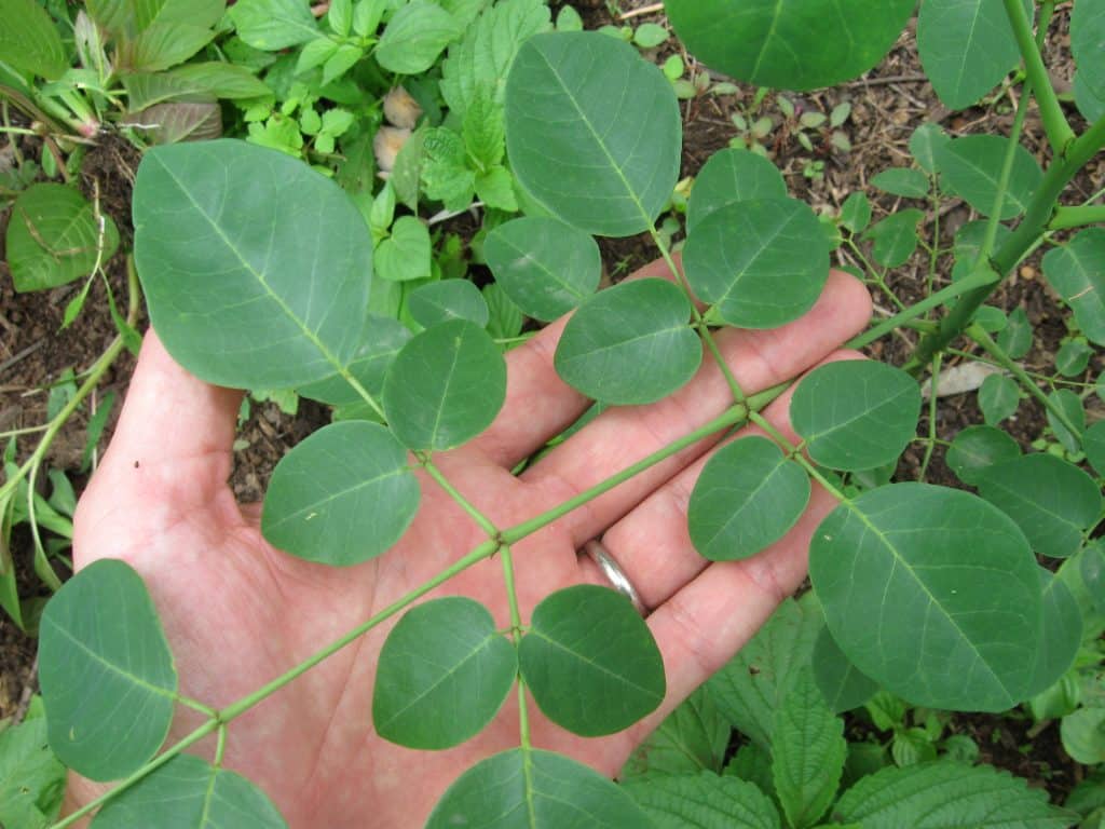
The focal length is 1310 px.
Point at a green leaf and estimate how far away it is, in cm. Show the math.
Position in the image: (249, 262)
Opposite edges: (157, 149), (332, 371)
Span in pixels = √((332 - 157)² + (371 - 149)²) = 283 px
Real span ≈ 5.0 cm
Depth = focal length × real span / span in pixels = 1310 × 5.0 / 283 = 23.1 cm
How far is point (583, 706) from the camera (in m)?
0.229
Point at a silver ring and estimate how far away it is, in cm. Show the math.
Position in the image: (614, 573)
Opposite edges: (588, 542), (646, 614)
Span in pixels = √((646 - 588)² + (614 - 542)²) = 92 px
Real span ≈ 2.1 cm
Depth = focal length × real span / span in pixels = 1310 × 2.1 / 92 = 29.9 cm
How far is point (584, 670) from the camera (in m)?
0.229
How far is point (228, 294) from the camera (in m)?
0.233
